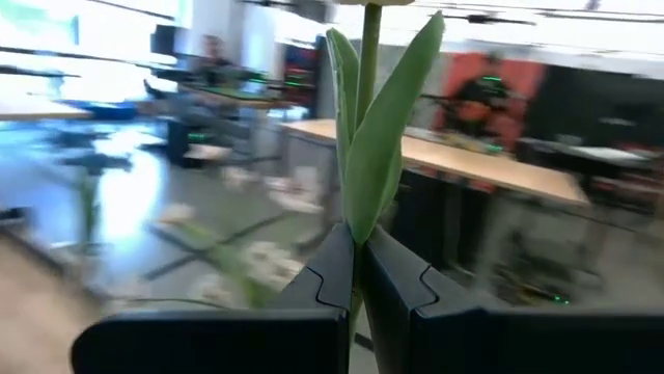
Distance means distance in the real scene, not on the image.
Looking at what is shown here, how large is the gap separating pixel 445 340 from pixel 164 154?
404.8cm

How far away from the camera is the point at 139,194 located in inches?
112.29

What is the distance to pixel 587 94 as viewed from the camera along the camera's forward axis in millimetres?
2376

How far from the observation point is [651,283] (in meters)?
2.688

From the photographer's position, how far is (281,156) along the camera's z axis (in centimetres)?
395.7

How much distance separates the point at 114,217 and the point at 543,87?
3.332 metres

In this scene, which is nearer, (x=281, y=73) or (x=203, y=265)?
(x=203, y=265)

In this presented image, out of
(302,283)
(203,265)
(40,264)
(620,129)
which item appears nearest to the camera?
(302,283)

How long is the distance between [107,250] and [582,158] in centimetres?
325.1

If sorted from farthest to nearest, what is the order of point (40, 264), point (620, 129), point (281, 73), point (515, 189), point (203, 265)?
point (281, 73)
point (620, 129)
point (203, 265)
point (515, 189)
point (40, 264)

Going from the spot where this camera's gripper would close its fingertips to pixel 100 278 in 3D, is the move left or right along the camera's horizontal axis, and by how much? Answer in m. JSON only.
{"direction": "left", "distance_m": 0.436}

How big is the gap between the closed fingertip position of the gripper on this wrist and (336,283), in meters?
0.043

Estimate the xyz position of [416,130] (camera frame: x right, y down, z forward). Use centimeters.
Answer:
(73.6, -44.9, 287.3)

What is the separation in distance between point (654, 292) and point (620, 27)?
8.308ft

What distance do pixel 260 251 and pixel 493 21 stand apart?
150.69 inches

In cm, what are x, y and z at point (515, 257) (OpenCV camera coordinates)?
(151.7, 60.5, 274.7)

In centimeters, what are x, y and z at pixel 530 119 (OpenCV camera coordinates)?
(156.7, -49.2, 261.4)

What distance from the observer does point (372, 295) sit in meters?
0.086

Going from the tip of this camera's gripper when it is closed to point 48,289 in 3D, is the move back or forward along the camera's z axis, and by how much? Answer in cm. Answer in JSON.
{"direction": "forward", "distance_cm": 47.0}

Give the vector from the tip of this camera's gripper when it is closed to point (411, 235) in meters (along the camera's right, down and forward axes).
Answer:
(0.537, 0.332, 2.164)

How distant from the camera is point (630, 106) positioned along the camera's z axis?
2269mm

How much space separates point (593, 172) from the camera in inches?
94.19

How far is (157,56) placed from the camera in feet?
12.475

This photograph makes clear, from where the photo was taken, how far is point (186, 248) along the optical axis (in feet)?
7.259

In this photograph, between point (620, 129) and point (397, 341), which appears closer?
point (397, 341)

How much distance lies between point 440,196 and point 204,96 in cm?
257.4

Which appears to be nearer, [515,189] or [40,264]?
[40,264]
